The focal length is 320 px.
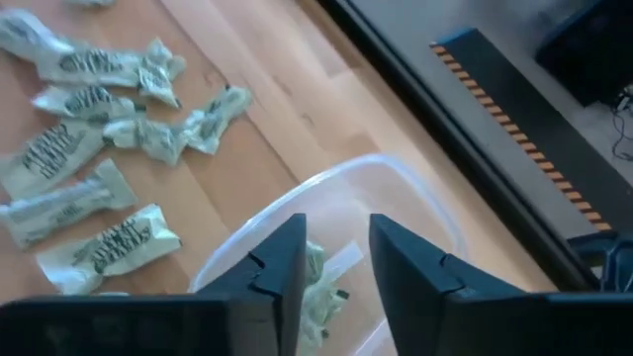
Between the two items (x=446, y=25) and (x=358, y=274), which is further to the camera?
(x=446, y=25)

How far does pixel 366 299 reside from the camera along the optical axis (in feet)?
0.63

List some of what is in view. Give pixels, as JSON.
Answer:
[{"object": "clear bin", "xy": [326, 232]}]

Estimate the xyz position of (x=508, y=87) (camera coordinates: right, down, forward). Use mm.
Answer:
(1117, -509, 1836)

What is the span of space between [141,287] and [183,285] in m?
0.02

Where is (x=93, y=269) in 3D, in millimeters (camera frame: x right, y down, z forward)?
(-107, 45, 155)

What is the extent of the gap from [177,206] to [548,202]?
5.993 ft

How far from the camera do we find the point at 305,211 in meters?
0.21

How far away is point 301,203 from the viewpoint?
0.21 m

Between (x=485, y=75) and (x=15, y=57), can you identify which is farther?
(x=485, y=75)

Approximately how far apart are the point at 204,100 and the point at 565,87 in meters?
2.51

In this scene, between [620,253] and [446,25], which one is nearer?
[620,253]

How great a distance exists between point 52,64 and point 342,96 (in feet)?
0.64

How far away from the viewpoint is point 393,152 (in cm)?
25.3

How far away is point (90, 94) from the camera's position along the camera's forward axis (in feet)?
0.62

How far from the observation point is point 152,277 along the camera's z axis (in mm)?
167

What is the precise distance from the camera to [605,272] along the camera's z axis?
0.24 metres

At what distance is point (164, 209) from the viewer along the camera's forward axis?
0.603ft
